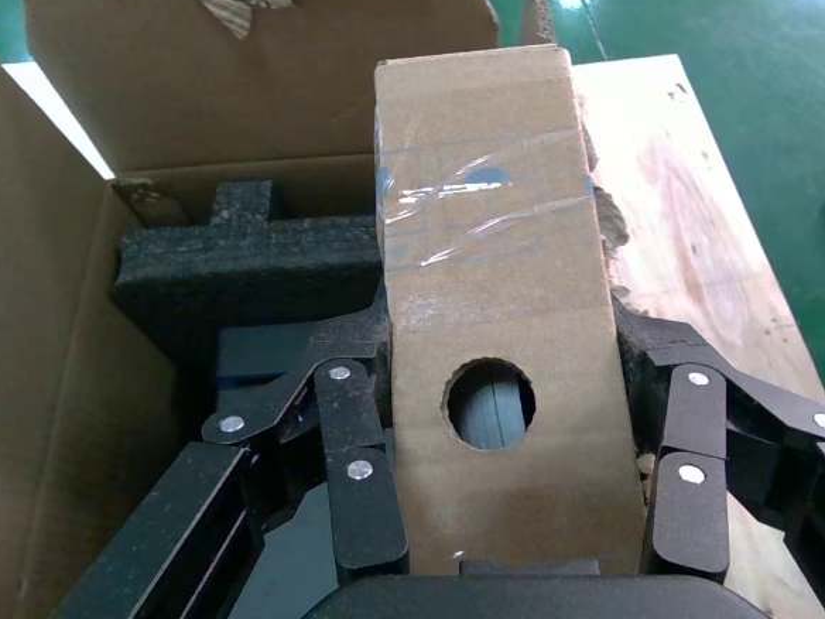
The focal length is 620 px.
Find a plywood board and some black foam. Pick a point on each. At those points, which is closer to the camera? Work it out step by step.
Plywood board: pixel (688, 209), depth ≈ 109.5 cm
Black foam: pixel (236, 260), depth ≈ 39.9 cm
Depths: 39.9 < 109.5
Answer: black foam
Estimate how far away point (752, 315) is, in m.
1.020
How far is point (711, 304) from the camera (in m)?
1.024
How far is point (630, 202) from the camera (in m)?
1.095
